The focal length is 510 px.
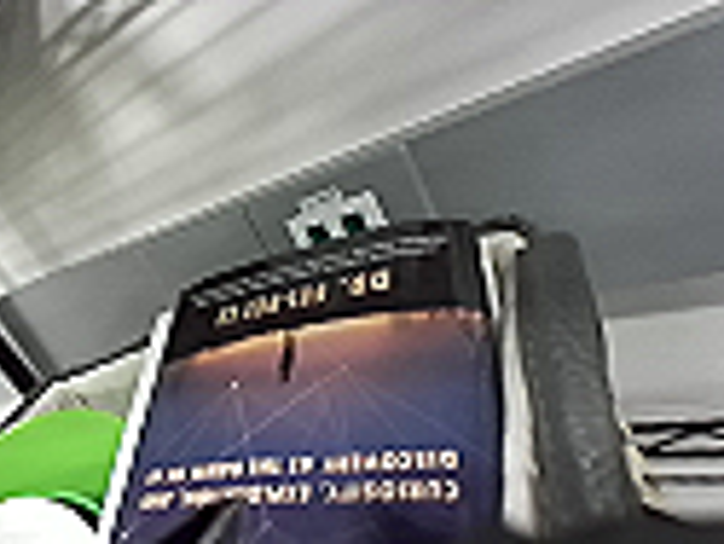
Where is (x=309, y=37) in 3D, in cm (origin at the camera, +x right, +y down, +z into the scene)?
(-3.3, -14.8, 31.9)

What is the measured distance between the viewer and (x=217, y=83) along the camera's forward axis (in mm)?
360

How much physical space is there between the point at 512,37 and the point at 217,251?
0.805ft

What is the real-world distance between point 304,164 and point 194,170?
0.339 ft

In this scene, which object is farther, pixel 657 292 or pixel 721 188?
pixel 657 292

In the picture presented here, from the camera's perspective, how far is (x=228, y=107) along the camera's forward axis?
0.367m

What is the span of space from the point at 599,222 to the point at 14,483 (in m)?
0.364

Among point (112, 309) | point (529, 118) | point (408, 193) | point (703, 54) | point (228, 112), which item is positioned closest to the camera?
point (703, 54)

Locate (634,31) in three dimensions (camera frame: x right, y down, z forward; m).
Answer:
(0.131, -0.116, 0.254)

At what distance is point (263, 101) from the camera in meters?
0.354

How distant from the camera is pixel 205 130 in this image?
38.4 centimetres

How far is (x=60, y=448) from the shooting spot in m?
0.293

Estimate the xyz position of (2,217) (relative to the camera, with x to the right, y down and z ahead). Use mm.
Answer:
(-394, -60, 527)

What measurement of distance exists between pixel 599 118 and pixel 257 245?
22.8 cm

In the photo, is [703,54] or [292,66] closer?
[703,54]

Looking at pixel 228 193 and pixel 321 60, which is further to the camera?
pixel 228 193

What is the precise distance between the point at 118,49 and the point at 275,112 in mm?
138

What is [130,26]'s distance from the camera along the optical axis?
36.1cm

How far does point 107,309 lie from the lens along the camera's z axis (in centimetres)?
48.3

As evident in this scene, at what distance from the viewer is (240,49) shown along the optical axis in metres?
0.340

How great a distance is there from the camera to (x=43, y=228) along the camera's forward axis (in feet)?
1.683

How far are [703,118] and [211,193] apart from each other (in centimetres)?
32.9

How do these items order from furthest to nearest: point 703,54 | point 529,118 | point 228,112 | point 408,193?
point 228,112
point 408,193
point 529,118
point 703,54
